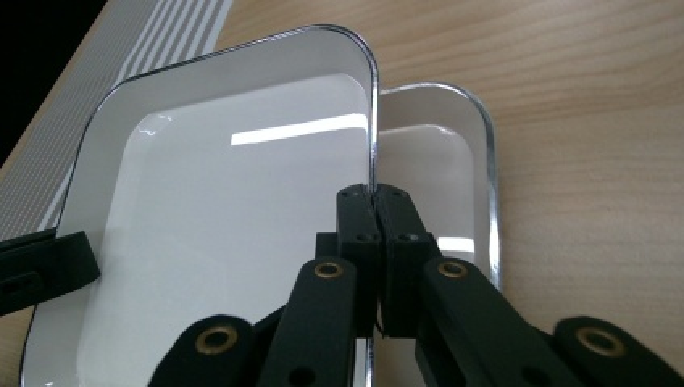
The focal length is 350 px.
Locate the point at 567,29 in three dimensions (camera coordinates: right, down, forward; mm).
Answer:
(97, -70, 149)

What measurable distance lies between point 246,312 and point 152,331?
47 millimetres

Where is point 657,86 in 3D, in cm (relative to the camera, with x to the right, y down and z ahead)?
(11.1, -3.8, 12.3)

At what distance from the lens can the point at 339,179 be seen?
12.2 centimetres

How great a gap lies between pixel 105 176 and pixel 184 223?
0.180 feet

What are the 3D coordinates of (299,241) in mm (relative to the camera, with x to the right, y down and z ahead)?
(-15, 17, 121)

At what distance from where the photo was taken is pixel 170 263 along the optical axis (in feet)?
0.493

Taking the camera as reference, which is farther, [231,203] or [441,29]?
[441,29]

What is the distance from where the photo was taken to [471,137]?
13.7 centimetres

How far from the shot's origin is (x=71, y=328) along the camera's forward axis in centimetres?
15.9

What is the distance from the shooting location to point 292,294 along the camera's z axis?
62mm

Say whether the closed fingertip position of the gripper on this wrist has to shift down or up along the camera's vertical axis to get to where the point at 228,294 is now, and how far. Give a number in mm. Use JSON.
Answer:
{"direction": "down", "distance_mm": 31}

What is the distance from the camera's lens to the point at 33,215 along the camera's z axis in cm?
31.7

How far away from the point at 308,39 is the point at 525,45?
9.9 centimetres

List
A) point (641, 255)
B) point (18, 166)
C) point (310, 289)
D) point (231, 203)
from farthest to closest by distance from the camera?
point (18, 166) > point (231, 203) > point (641, 255) > point (310, 289)

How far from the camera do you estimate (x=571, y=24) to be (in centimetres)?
14.9

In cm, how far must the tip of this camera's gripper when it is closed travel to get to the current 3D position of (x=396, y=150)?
5.4

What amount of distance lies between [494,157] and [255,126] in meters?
0.100

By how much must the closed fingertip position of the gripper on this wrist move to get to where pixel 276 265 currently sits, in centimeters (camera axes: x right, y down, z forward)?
(-3.1, 1.9, 1.0)

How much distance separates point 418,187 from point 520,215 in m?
0.039

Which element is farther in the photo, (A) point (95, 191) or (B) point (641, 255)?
(A) point (95, 191)

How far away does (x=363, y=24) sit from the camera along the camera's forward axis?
8.51 inches

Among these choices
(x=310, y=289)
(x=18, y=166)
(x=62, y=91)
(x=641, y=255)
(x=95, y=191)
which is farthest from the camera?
(x=62, y=91)

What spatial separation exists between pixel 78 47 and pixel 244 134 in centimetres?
51.3

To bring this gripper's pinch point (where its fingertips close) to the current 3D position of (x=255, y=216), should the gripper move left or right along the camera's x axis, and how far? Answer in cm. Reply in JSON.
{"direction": "left", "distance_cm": 4.2}

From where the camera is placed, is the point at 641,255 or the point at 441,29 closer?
the point at 641,255

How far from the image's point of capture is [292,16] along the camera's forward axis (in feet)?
0.854
